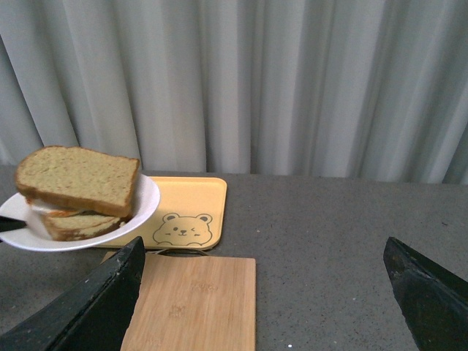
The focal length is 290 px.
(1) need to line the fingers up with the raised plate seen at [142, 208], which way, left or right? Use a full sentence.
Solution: Aligning the TCP with the raised plate seen at [142, 208] requires a shift to the left.
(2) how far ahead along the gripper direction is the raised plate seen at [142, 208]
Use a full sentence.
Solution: Looking down the gripper's axis, the fingertips are behind the raised plate seen at [142, 208] by 25.6 centimeters.
